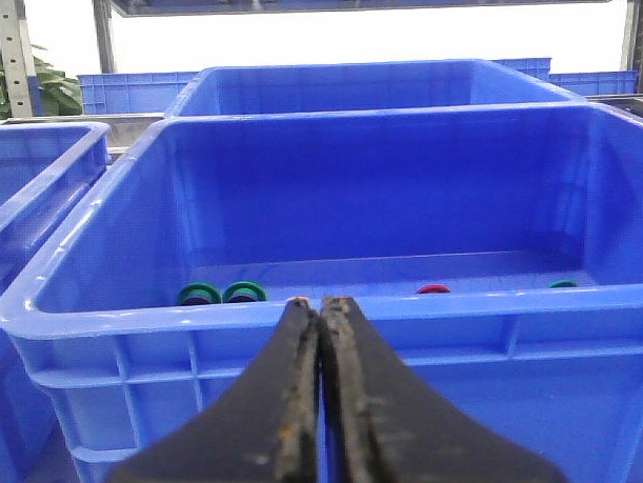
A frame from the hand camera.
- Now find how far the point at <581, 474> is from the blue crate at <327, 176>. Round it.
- 33 cm.
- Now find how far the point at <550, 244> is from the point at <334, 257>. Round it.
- 23 cm.
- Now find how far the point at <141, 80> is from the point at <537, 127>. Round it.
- 121 cm.
